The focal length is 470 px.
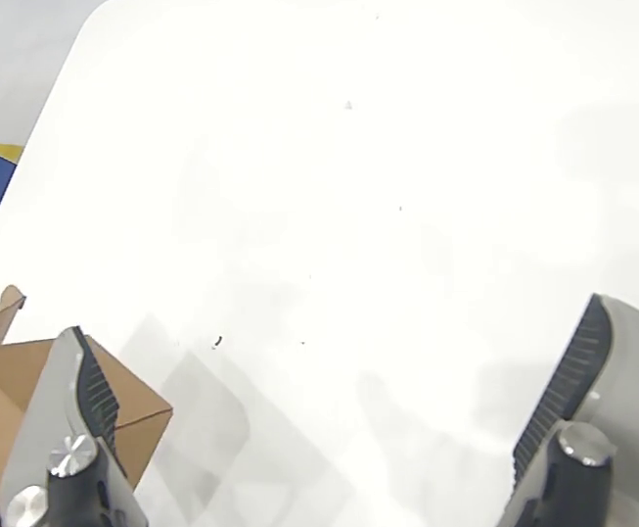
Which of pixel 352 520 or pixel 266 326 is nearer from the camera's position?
pixel 352 520

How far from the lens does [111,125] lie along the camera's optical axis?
54.9 cm

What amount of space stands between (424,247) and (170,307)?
218 mm

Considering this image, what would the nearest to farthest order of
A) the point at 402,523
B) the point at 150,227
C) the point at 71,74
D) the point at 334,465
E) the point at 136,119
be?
1. the point at 402,523
2. the point at 334,465
3. the point at 150,227
4. the point at 136,119
5. the point at 71,74

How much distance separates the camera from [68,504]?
0.072 m

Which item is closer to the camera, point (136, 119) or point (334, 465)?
point (334, 465)

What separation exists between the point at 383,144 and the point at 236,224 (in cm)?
13.1

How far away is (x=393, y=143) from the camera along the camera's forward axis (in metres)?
0.340

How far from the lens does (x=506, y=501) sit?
0.749 ft

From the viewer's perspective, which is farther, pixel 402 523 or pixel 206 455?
pixel 206 455

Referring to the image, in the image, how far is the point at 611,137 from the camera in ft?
0.879

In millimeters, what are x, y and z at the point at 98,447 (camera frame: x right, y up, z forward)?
(-39, -33, 83)

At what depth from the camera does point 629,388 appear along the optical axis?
75 millimetres

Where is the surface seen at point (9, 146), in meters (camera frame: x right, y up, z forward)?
(-1.534, 0.592, 2.353)

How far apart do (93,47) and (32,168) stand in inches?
7.23

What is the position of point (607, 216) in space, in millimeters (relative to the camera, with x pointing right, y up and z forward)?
(155, 24, 254)

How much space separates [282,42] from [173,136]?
137mm

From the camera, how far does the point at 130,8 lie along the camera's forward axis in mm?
627

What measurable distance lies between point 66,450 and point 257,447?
245 mm

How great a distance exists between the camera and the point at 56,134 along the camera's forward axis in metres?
0.617

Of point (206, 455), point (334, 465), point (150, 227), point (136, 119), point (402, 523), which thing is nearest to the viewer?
point (402, 523)

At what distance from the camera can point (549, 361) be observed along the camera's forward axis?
0.242m

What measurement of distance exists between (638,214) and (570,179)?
0.040 m
